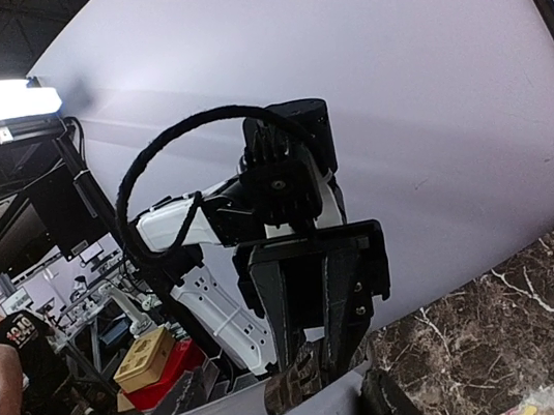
Next, the distance between the spot at pixel (210, 135) and the spot at pixel (412, 95). Use cm. Leave out the unit. Answer: 38.4
If I'm looking through this camera, how far away is the spot at pixel (210, 135)? Use cm. Leave out the unit. Answer: 66.2
Tell me how far it is between the spot at pixel (368, 185) and the spot at pixel (129, 72). Use cm. Leave out the unit. Answer: 52.7
How much distance separates the camera from the spot at pixel (412, 95)? Use cm. Leave out the unit. Answer: 58.5
Depth reading at the spot at pixel (112, 77)? Use cm. Leave out the unit. Answer: 65.7
Looking at this photo, what's the depth of the spot at pixel (129, 72)? Use cm. Leave out the unit. Answer: 64.9
